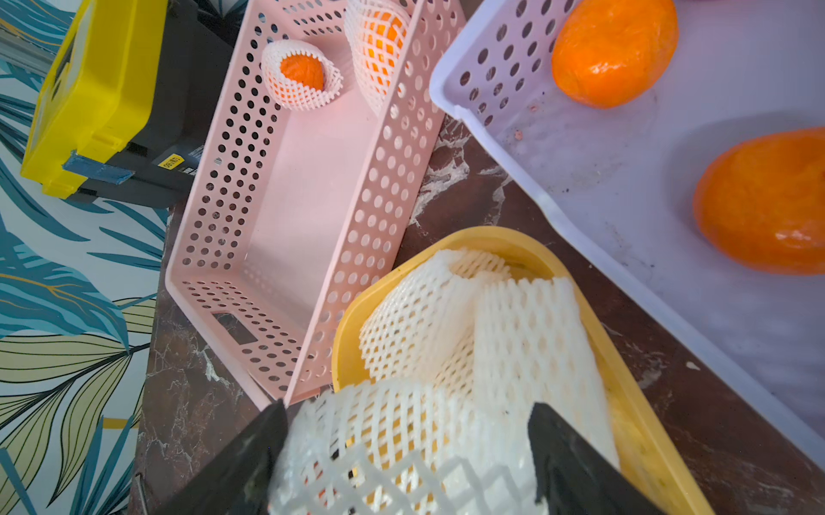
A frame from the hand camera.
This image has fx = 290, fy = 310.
**Question:** I want to touch the pink basket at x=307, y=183. How should I move, in my own frame in cm?
**Answer:** left: 12.1 centimeters, then up: 0.2 centimeters, then forward: 28.6 centimeters

**Question:** Range to the orange at x=617, y=40 in cm?
**Answer:** 15.9 centimeters

**Question:** For alignment with the yellow bowl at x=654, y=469, what lateral step should the arm take in cm?
**Answer:** right: 10.0 centimeters

